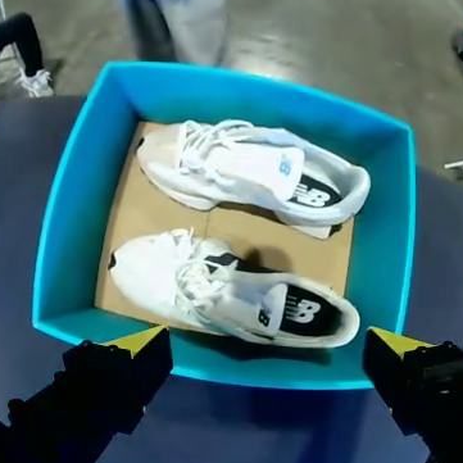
**Question:** Tell me the width of the shoe at (184, 277) in the real world. Give it in cm. Digits only.
**Answer:** 7.5

**Question:** The black insole at (312, 194) and the tongue at (269, 167): which one is nearer to the camera?
**Answer:** tongue

**Question:** Of the two, the shoebox at (370, 267) and the shoe at (184, 277), which is closest to the camera?
**Answer:** shoe

**Question:** Let me check the distance from the shoebox at (370, 267) to the black insole at (312, 194). Give it in cm. Digits only.
**Answer:** 11.9

